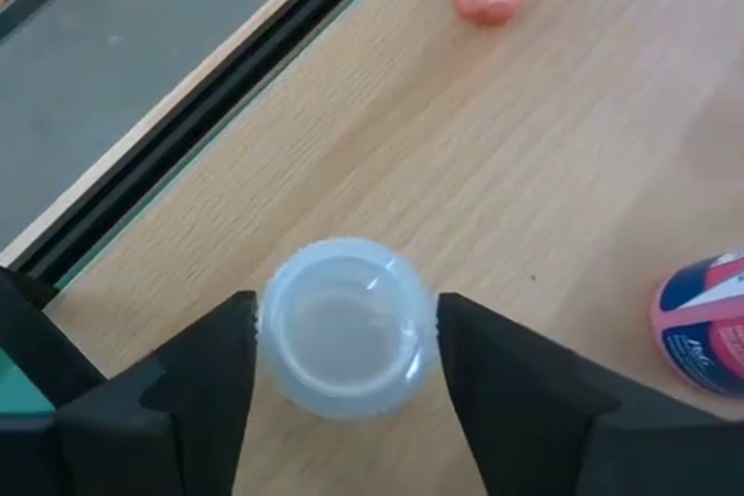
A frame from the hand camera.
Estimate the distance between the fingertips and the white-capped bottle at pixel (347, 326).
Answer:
approx. 0.006 m
